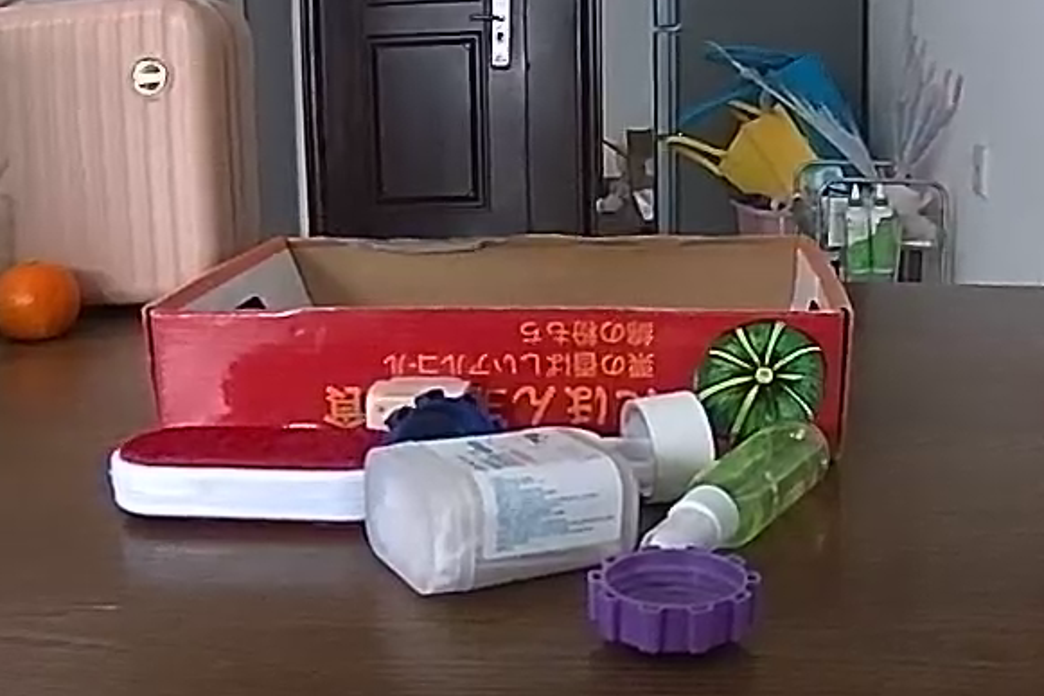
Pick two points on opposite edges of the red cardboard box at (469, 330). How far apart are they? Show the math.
Physical size ≈ 31.8 cm
Edges: (146, 323), (846, 340)
Apparent size = √((846 - 146)² + (340 - 323)²) = 700 px
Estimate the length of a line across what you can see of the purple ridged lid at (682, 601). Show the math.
Physical size ≈ 5.2 cm
Edges: (588, 601), (757, 601)
Apparent size = 757 - 588 = 169 px
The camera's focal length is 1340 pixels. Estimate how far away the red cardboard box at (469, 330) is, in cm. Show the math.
Depth = focal length · physical size / apparent size = 1340 · 31.8 / 700 = 60.9 cm
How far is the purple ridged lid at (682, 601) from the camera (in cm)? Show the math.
Depth = focal length · physical size / apparent size = 1340 · 5.2 / 169 = 41.2 cm
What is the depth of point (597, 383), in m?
0.589
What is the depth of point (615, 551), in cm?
47.4
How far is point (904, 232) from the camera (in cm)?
234.7
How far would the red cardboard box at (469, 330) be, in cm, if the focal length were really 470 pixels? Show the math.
Depth = focal length · physical size / apparent size = 470 · 31.8 / 700 = 21.4 cm
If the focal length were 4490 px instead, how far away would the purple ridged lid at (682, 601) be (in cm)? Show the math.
Depth = focal length · physical size / apparent size = 4490 · 5.2 / 169 = 138.2 cm
